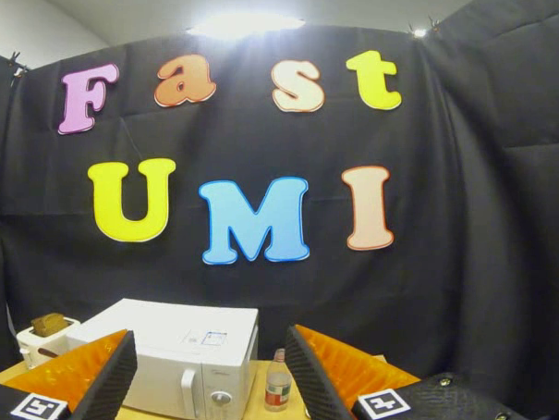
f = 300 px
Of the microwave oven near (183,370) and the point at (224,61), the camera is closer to the microwave oven near (183,370).
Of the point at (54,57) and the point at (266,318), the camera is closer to the point at (266,318).
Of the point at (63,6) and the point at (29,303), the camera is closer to the point at (29,303).
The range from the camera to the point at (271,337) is 0.902 metres.
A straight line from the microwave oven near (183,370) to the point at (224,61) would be 1.072 metres long.
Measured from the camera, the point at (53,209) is 0.865 metres away.
